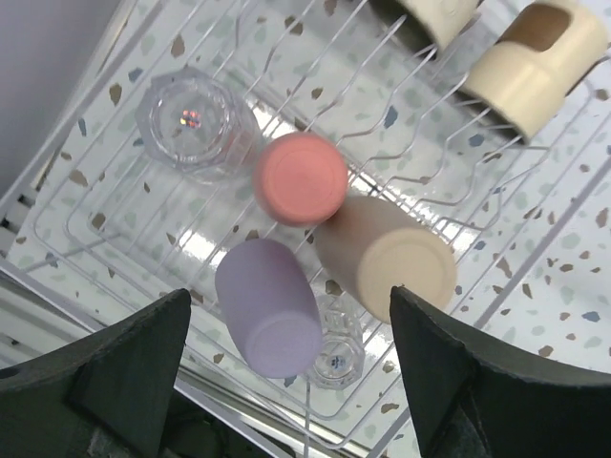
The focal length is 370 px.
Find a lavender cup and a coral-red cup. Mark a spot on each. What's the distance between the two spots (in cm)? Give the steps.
Lavender cup: at (268, 306), depth ≈ 24.1 cm
Coral-red cup: at (300, 177), depth ≈ 22.6 cm
Offset in the image plane ≈ 8.4 cm
Depth offset = 24.1 - 22.6 = 1.5 cm
Distance = √(offset in the image plane² + depth offset²) = √(8.4² + 1.5²) = 8.5 cm
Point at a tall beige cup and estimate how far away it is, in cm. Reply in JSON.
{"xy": [388, 255], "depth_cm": 21.3}
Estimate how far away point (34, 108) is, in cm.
33.2
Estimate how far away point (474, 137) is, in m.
0.362
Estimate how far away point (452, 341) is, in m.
0.089
